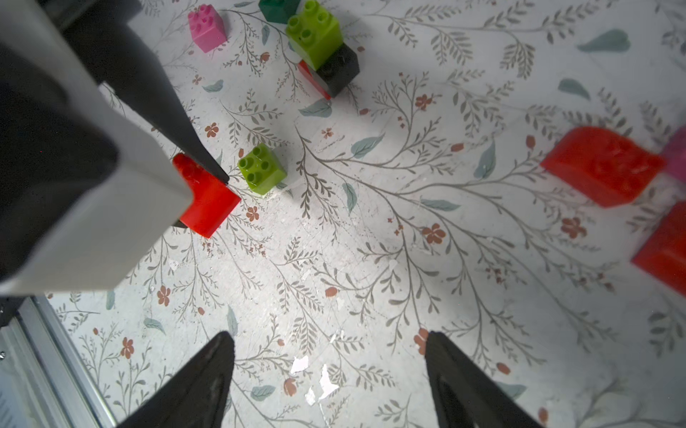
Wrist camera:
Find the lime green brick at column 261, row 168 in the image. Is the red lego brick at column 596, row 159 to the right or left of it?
Right.
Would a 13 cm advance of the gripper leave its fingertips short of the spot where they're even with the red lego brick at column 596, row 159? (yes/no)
No.
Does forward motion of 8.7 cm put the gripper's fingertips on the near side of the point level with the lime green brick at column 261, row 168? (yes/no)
Yes.
